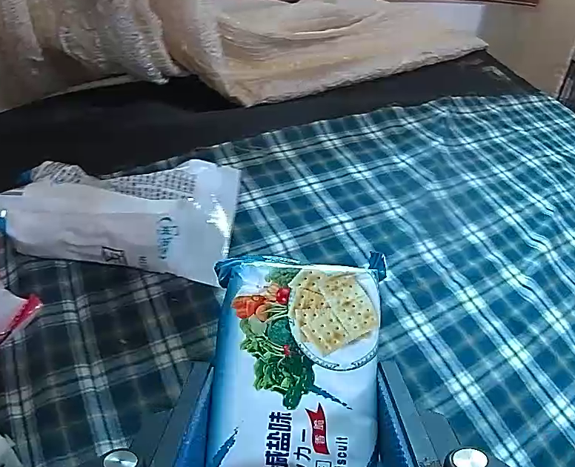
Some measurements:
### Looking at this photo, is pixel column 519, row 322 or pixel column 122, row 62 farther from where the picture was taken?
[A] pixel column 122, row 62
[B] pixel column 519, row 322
A

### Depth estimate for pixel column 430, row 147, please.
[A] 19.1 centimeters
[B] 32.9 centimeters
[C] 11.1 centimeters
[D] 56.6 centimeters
B

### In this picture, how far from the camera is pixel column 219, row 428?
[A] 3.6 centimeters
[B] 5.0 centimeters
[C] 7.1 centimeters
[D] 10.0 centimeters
D

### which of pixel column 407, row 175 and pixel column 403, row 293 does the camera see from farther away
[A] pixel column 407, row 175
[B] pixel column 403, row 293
A

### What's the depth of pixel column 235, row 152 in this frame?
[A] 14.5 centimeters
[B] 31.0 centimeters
B

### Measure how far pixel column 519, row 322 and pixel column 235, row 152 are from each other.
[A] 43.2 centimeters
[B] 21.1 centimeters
B

